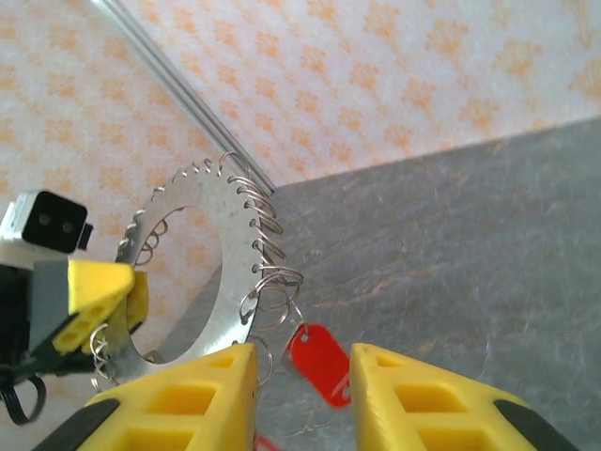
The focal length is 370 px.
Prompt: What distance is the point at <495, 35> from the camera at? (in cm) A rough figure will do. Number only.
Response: 46

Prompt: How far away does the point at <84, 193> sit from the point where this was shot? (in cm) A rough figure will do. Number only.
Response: 72

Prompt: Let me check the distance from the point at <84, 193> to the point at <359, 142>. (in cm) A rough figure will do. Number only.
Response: 55

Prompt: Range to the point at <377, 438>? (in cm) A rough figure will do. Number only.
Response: 6

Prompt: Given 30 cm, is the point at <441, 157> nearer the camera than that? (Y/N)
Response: N

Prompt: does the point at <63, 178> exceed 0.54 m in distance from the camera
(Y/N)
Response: Y

